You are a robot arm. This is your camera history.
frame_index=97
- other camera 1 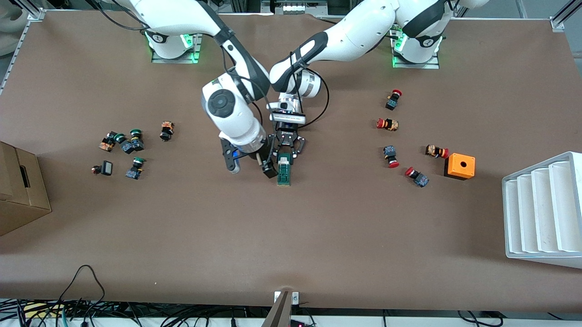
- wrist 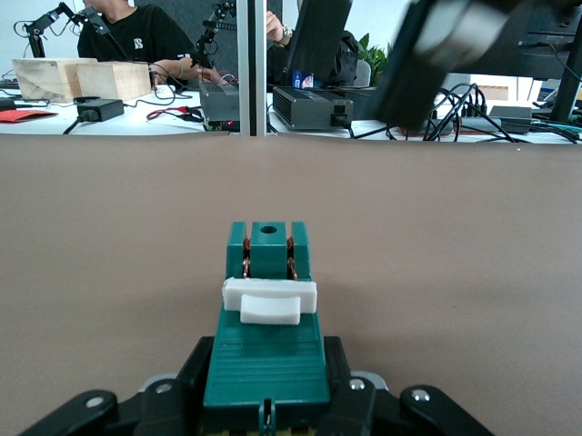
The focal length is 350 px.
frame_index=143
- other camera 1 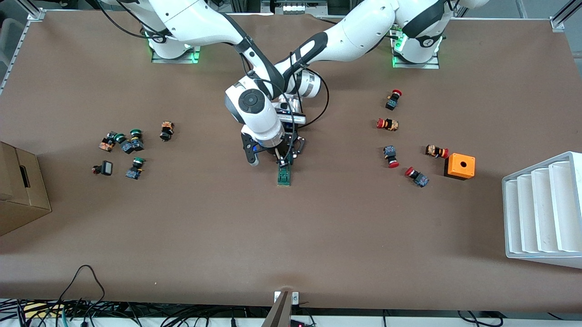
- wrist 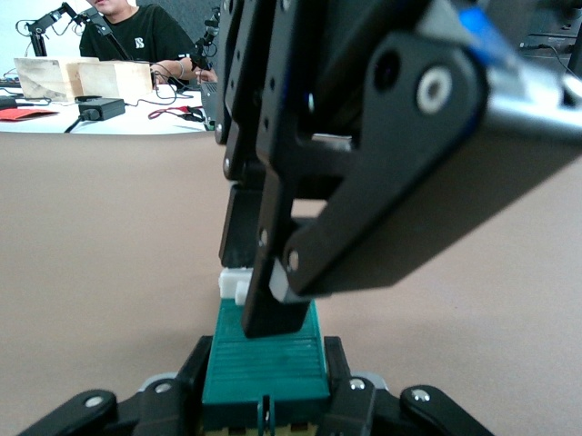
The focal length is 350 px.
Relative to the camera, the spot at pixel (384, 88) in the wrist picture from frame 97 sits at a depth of 8.9 inches.
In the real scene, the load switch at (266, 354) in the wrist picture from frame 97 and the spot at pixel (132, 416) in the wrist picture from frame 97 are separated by 1.9 inches, point to point.
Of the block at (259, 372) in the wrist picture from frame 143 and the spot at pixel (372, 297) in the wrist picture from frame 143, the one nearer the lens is the block at (259, 372) in the wrist picture from frame 143.
